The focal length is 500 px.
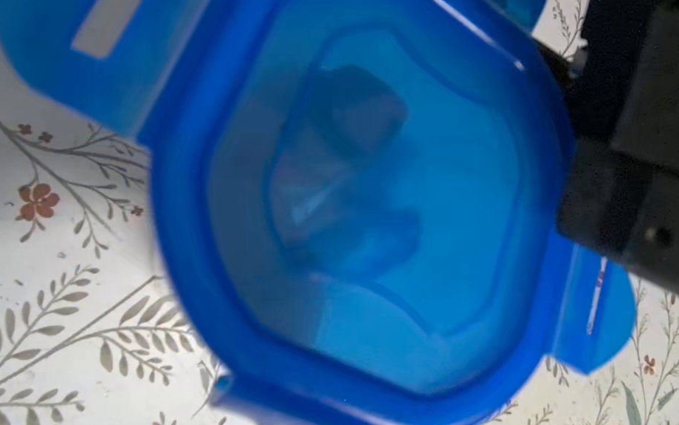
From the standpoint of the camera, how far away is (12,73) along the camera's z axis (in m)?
0.193

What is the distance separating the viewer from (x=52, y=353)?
185 mm

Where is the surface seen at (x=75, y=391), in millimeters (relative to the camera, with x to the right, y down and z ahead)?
(-95, 61, 186)

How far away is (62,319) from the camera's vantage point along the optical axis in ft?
0.616

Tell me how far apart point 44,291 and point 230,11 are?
0.142 meters

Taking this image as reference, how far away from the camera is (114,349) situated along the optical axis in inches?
7.62

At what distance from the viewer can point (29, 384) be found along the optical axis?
0.181 meters

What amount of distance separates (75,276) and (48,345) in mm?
24

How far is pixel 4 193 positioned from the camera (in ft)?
0.612

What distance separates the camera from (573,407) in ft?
0.971

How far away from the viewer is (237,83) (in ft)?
0.305

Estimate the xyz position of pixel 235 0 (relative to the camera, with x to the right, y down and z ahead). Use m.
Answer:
(-0.019, -0.036, 0.093)

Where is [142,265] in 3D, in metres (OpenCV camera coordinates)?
(-0.077, 0.020, 0.202)

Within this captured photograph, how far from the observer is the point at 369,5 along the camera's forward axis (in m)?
0.099
